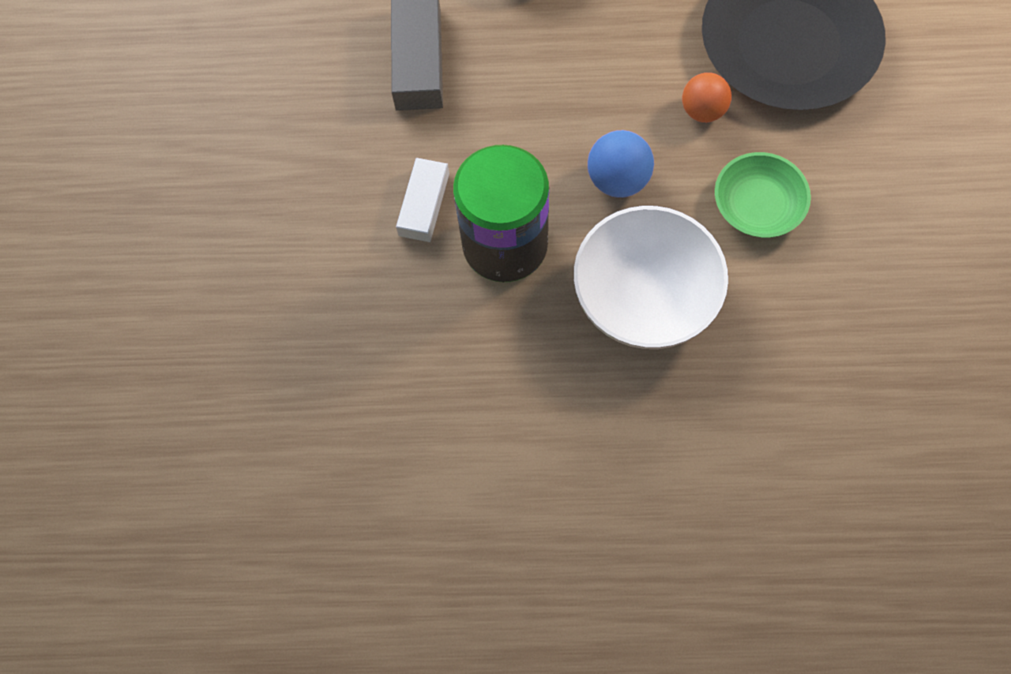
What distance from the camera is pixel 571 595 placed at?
2.635ft

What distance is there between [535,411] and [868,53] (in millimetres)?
447

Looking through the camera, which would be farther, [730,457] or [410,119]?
[410,119]

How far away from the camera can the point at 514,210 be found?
31.27 inches

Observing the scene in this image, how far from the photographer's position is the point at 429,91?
92.8cm

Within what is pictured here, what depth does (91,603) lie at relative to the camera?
0.812 m

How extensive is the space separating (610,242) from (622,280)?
0.111 ft

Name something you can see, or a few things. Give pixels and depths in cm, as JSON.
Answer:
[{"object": "box", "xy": [416, 54], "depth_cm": 93.8}, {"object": "block", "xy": [422, 200], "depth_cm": 90.1}]

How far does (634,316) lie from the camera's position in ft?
2.872

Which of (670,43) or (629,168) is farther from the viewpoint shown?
(670,43)

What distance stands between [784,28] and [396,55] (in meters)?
0.359

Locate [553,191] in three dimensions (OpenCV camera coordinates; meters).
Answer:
(0.042, -0.128, 0.922)

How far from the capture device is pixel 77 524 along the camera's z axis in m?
0.833

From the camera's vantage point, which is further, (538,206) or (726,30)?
(726,30)

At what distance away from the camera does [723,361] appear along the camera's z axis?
2.834 ft

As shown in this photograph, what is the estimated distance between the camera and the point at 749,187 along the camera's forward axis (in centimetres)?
91.3

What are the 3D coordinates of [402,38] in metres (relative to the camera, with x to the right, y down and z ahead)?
(-0.093, -0.270, 0.945)

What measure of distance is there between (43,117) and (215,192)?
185 mm
